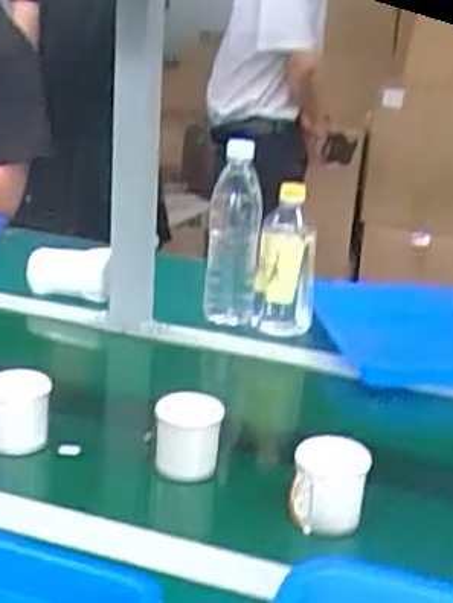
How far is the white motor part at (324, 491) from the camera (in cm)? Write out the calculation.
Edges: (330, 434), (330, 537)
Real span ≈ 8.1 cm
Span in pixels = 537 - 434 = 103 px
Focal length ≈ 920 px
Distance = focal length × real span / span in pixels = 920 × 8.1 / 103 = 72.3 cm
